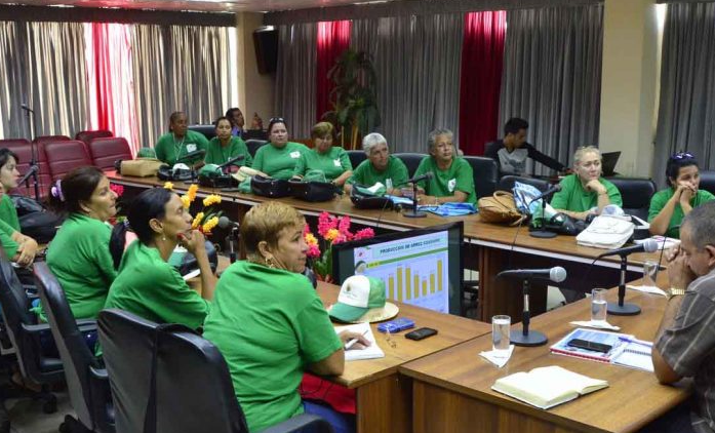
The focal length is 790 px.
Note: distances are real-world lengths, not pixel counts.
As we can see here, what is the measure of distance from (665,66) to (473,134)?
253 cm

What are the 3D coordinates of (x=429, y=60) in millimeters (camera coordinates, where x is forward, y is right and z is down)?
(10035, 912, -1981)

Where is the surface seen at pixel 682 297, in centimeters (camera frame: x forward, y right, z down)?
(215, 90, 22)

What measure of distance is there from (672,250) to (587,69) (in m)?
6.18

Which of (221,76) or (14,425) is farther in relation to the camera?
(221,76)

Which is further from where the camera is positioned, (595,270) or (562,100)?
(562,100)

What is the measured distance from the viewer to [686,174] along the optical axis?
4086mm

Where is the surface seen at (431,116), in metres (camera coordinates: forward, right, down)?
(10.08, 0.94, -1.27)

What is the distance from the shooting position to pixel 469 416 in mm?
2230

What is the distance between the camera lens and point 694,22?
7.56 metres

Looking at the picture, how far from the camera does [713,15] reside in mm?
7497

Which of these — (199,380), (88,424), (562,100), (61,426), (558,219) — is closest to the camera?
(199,380)

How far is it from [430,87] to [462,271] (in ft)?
23.3

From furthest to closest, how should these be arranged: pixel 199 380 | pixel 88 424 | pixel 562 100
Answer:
1. pixel 562 100
2. pixel 88 424
3. pixel 199 380

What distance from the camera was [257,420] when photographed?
2.17 metres

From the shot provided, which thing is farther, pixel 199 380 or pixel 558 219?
pixel 558 219

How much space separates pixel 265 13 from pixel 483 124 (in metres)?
4.24

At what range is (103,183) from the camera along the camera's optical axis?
3.34 m

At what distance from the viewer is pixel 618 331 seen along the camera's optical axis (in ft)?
8.72

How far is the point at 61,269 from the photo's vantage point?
3152mm

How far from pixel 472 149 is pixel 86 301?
708 cm

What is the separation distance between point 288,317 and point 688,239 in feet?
3.76

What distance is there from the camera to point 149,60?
1145 cm
